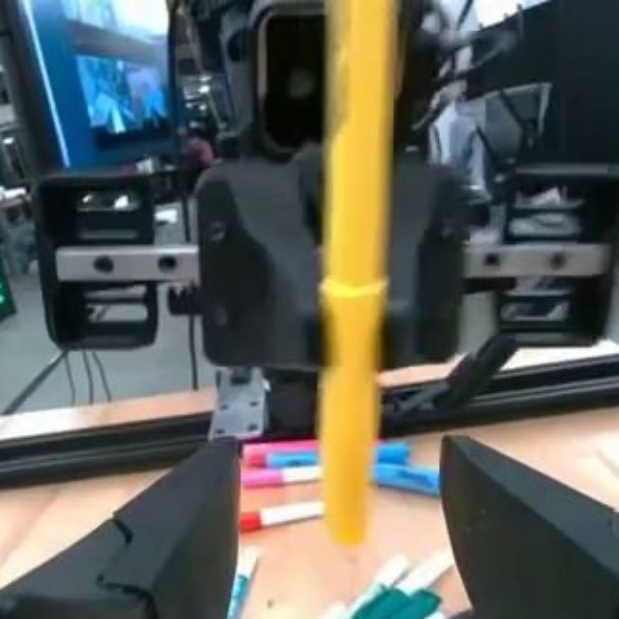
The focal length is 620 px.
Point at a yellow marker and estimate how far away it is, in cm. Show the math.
Location: (358, 421)
Endpoints: (326, 271), (385, 272)
Apparent size = sqrt((385 - 326)^2 + (272 - 271)^2) = 59 px
True size: about 1.2 cm
Depth = focal length * true size / apparent size = 620 * 1.2 / 59 = 12.6 cm
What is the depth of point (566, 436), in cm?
51.4
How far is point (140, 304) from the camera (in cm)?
21.7
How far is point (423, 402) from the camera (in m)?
0.56
